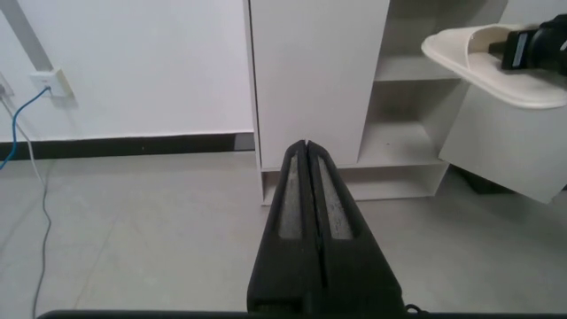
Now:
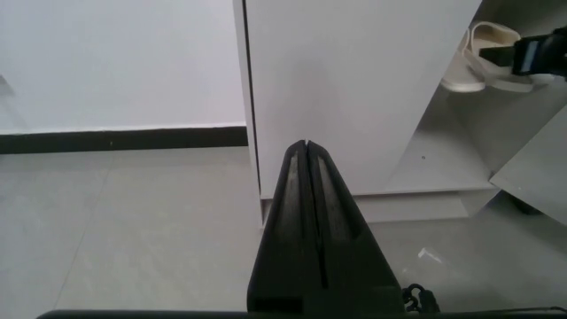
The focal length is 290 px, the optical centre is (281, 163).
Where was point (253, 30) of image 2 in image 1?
[257, 37]
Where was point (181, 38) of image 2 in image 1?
[205, 62]
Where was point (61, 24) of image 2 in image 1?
[122, 53]
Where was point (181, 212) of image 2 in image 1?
[199, 196]
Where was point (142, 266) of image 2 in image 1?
[168, 233]
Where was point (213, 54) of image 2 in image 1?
[227, 73]
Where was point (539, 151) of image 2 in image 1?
[463, 127]
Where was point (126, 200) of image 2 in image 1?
[154, 188]
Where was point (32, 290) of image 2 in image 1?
[81, 250]
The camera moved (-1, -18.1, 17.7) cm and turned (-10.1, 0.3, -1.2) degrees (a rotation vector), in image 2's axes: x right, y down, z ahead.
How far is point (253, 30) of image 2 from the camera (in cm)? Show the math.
Match in image 1: (257, 37)
Lens distortion: small
Without the rotation = (257, 37) rotated by (10.1, -0.3, 1.2) degrees = (256, -30)
Parallax in y = -30 - 30 = -60 px
Pixels from centre = -30 - 163 = -193 px
Depth = (focal length * move down - pixels from centre * move ahead) / parallax = (290 * (-18.1) - (-193) * 17.7) / (-60) = (-5249 - (-3416.1)) / (-60) = -1832.9 / (-60) = 30.5 cm
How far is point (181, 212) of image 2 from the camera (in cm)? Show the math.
Match in image 1: (199, 196)
Lens distortion: small
Without the rotation = (199, 196) rotated by (10.1, -0.3, 1.2) degrees = (198, 143)
Parallax in y = 143 - 212 = -69 px
Pixels from centre = 143 - 163 = -20 px
Depth = (focal length * move down - pixels from centre * move ahead) / parallax = (290 * (-18.1) - (-20) * 17.7) / (-69) = (-5249 - (-354)) / (-69) = -4895 / (-69) = 70.9 cm
